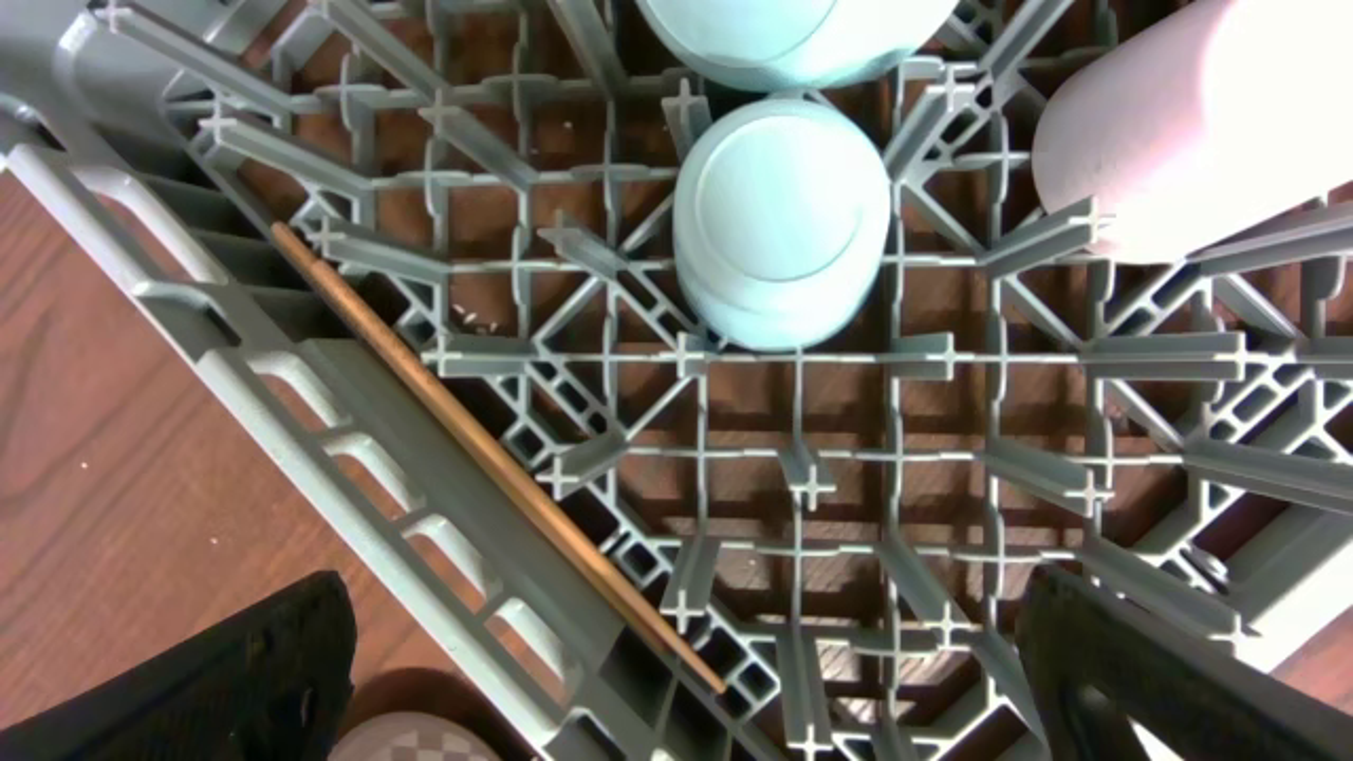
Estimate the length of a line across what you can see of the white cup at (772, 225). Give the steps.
Physical span ≈ 5.6 cm
Endpoints: (673, 225), (886, 225)
Apparent span = 886 − 673 = 213 px
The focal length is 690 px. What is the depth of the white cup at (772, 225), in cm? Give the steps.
Distance = focal length × physical span ÷ apparent span = 690 × 5.6 ÷ 213 = 18.1 cm
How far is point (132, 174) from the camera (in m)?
0.25
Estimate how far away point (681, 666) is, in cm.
27.8
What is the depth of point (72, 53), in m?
0.26
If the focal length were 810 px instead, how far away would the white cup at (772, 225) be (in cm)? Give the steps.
Distance = focal length × physical span ÷ apparent span = 810 × 5.6 ÷ 213 = 21.3 cm
